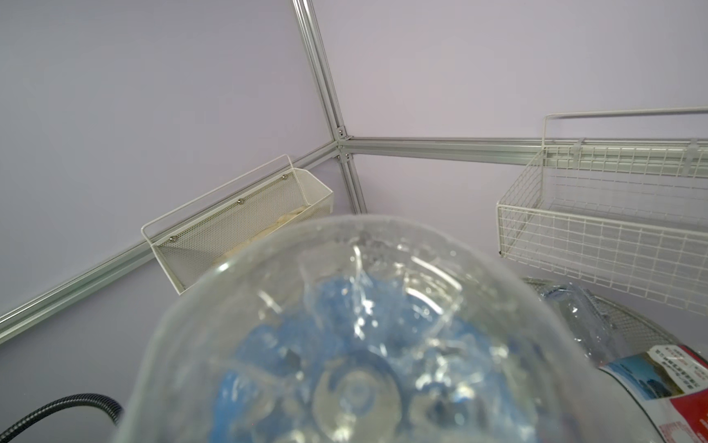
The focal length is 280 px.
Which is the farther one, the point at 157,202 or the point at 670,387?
the point at 157,202

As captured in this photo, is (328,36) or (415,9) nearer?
(415,9)

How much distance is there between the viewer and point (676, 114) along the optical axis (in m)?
0.302

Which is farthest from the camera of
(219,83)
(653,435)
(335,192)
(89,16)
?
(335,192)

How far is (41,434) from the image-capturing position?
0.478 m

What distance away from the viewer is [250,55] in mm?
579

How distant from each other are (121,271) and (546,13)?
29.23 inches

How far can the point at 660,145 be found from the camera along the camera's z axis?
1.035 feet

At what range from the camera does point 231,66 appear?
0.560 meters

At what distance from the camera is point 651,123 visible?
0.319 m

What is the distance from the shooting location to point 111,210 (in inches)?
18.91

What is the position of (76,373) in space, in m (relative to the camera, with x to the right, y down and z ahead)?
(-0.483, 0.247, 0.490)

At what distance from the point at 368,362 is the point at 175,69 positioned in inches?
23.57

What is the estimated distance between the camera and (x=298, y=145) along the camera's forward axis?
2.271 feet

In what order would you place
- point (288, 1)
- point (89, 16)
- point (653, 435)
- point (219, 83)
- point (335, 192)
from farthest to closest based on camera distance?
point (335, 192) > point (288, 1) > point (219, 83) > point (89, 16) > point (653, 435)

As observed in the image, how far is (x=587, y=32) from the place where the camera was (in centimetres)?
32.2

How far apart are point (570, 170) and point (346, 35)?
1.594 feet

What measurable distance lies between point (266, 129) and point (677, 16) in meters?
0.639

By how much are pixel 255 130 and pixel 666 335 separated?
2.274 feet

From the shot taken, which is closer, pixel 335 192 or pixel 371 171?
pixel 371 171

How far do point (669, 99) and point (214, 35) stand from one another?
0.693 metres

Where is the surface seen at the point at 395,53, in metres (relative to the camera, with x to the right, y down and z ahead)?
(0.079, -0.298, 0.520)

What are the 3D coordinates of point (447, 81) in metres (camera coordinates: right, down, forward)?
(0.163, -0.227, 0.474)
